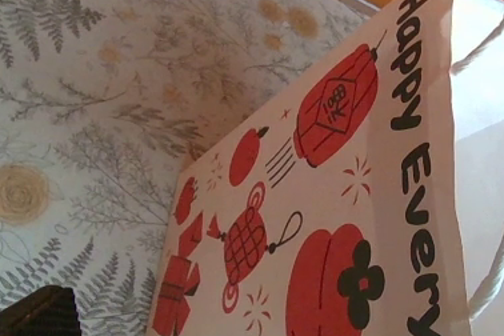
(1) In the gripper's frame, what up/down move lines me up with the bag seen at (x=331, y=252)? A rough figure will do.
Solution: 6 cm down.
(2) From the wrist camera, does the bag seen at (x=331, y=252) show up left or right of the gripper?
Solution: Right.
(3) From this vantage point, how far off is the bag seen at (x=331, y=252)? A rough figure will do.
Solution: 20 cm.
